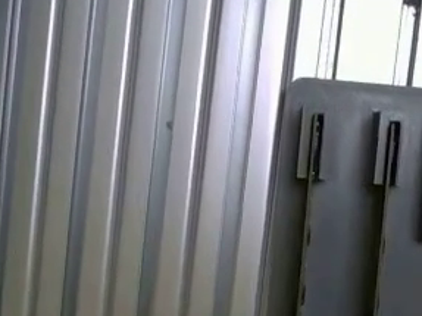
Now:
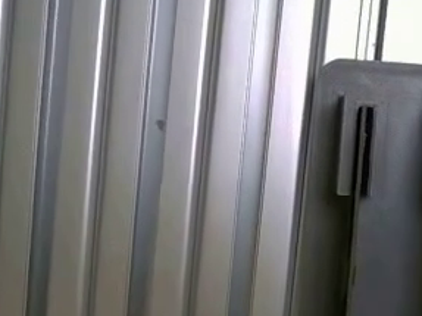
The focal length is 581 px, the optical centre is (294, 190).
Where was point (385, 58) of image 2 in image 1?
[338, 77]
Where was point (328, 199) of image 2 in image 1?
[292, 181]
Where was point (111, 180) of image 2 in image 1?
[131, 165]
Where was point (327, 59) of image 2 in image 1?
[294, 77]
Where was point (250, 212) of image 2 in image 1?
[236, 191]
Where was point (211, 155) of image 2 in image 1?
[206, 148]
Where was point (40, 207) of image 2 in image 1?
[78, 186]
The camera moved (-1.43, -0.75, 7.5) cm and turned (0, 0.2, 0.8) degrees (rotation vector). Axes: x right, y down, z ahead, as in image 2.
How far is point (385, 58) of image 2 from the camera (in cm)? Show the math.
In image 1: (338, 77)
Lens distortion: small
Corrected for the turn = (338, 77) rotated by (0, -0.2, -0.8) degrees = (334, 76)
Parallax in x = 334 - 385 = -51 px
Pixels from centre = 334 - 294 = 40 px
Depth = (focal length · move right - pixels from centre · move ahead) / parallax = (581 · (-1.43) - 40 · 7.5) / (-51) = (-830.83 - 300) / (-51) = -1130.83 / (-51) = 22.2 cm
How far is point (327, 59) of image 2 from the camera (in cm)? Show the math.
In image 1: (294, 77)
Lens distortion: small
Corrected for the turn = (294, 77) rotated by (0, -0.2, -0.8) degrees = (290, 77)
Parallax in x = 290 - 327 = -37 px
Pixels from centre = 290 - 294 = -4 px
Depth = (focal length · move right - pixels from centre · move ahead) / parallax = (581 · (-1.43) - (-4) · 7.5) / (-37) = (-830.83 - (-30)) / (-37) = -800.83 / (-37) = 21.6 cm
